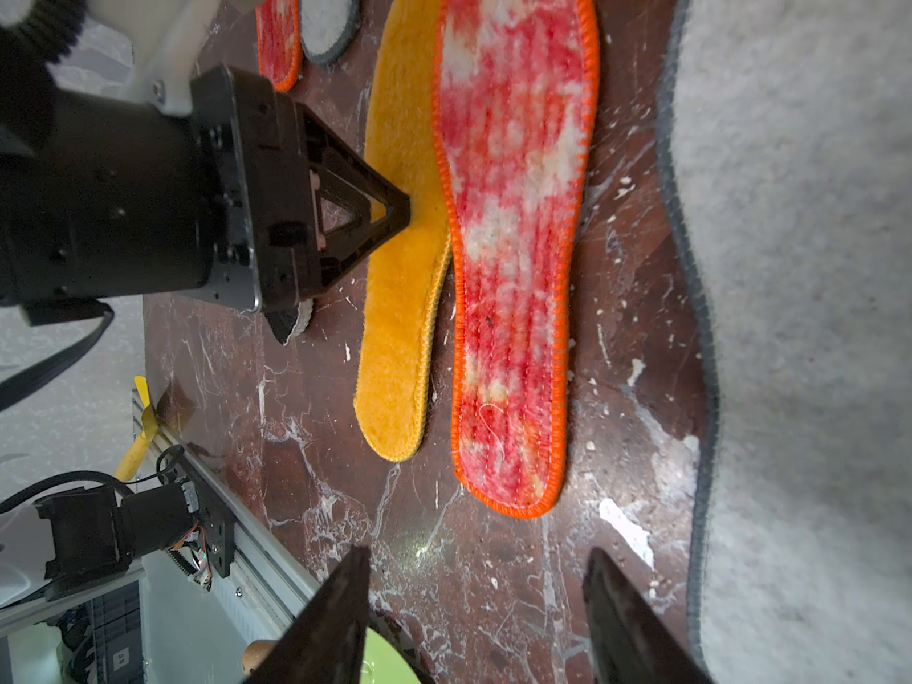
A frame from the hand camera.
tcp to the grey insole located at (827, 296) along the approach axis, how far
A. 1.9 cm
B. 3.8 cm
B
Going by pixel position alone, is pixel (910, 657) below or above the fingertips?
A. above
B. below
B
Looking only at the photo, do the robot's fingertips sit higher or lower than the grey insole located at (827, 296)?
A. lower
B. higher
A
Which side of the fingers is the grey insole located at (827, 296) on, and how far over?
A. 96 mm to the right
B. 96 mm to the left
A
